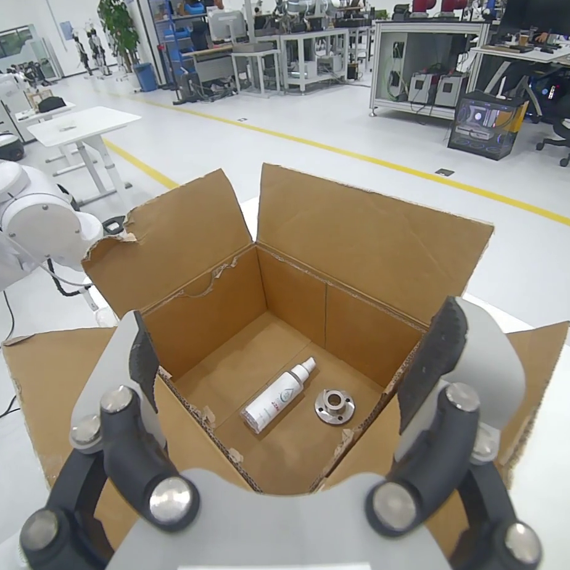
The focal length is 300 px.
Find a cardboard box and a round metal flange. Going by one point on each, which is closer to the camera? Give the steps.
Cardboard box: pixel (345, 274), depth ~ 39.0 cm
Round metal flange: pixel (334, 406), depth ~ 43.4 cm
Comparison: 39.0 < 43.4
Closer: cardboard box
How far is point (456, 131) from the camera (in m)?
2.500
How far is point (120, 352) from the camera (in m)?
0.097
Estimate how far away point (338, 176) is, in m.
2.351
